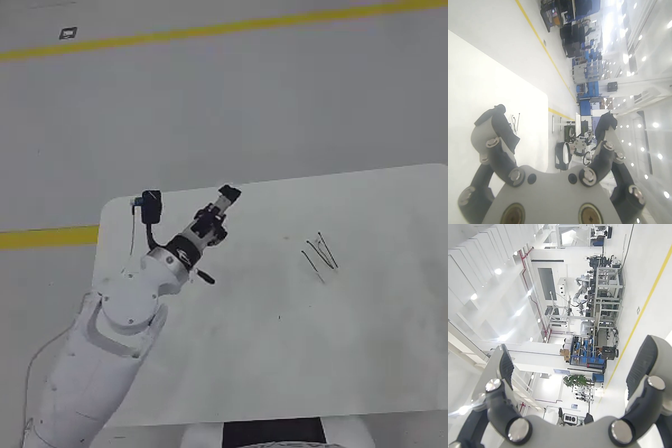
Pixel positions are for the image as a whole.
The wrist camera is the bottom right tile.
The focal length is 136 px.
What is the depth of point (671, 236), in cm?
173.7
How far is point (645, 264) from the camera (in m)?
2.582
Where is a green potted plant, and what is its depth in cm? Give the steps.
Location: (574, 380)
Edges: (563, 382), (587, 379)
Apparent span = sqrt((587 - 563)^2 + (382 - 379)^2) = 24 px
Actual span: about 111.0 cm
Distance = focal length * actual span / apparent span = 136 * 111.0 / 24 = 629.0 cm
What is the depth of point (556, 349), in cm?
615.6
